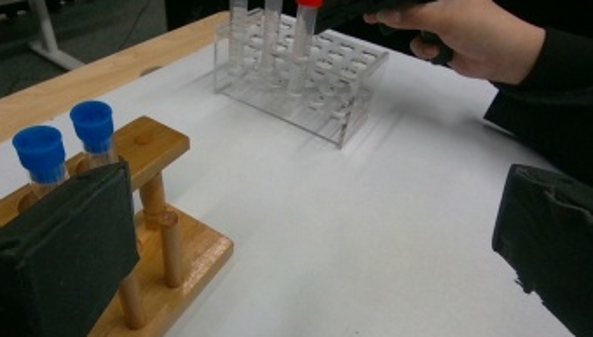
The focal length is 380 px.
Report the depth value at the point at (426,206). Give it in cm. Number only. 32.1
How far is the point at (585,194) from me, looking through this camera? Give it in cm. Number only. 7.3
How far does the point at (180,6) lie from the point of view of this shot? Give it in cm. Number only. 144.2
